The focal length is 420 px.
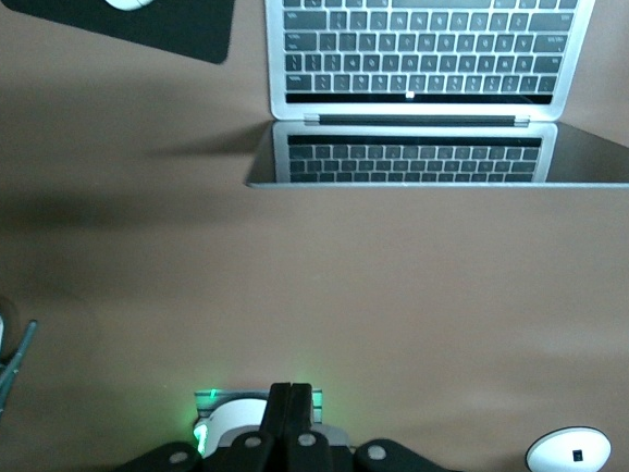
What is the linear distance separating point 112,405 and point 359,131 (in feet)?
1.83

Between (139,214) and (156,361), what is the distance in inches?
9.28

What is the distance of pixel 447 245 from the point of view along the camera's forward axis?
51.7 centimetres

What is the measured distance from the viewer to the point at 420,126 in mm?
435

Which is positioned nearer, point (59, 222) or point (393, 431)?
point (59, 222)

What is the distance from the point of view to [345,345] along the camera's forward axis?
23.31 inches

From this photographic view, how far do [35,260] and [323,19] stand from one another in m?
0.44

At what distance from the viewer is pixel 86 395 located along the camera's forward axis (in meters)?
0.64

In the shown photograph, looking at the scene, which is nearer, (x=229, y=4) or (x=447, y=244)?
(x=229, y=4)

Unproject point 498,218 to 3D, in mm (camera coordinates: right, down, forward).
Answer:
(220, -21, 500)

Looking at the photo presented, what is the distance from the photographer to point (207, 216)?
49.5cm

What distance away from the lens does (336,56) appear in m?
0.41

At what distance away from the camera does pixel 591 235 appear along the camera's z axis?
0.51m

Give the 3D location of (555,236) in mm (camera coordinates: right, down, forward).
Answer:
(296, 1, 513)

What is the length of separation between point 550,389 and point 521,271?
244 millimetres

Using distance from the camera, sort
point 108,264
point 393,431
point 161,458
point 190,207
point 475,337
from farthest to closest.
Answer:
point 393,431 → point 475,337 → point 108,264 → point 190,207 → point 161,458

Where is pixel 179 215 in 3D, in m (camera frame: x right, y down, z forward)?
(-0.158, -0.023, 0.494)

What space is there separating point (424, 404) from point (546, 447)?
0.24m

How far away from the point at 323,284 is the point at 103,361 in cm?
34.3

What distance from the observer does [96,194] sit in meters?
0.48

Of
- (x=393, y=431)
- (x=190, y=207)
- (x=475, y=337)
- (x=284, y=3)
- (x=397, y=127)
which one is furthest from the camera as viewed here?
(x=393, y=431)

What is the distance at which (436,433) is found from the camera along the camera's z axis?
68.9 centimetres
